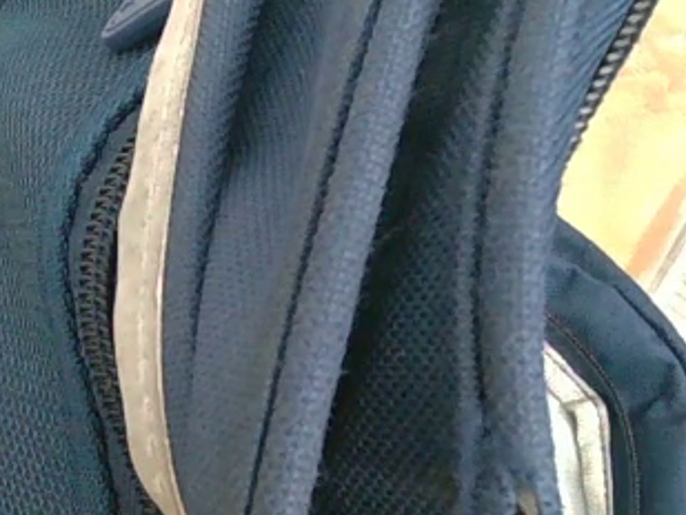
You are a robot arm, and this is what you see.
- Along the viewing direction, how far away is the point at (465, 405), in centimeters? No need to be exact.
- 7 cm
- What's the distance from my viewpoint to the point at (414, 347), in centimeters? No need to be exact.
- 8 cm
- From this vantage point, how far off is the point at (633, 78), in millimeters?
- 492 mm
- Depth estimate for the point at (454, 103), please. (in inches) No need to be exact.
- 3 in
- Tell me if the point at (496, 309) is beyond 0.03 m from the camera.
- yes
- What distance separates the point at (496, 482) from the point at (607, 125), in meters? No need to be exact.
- 0.42 m
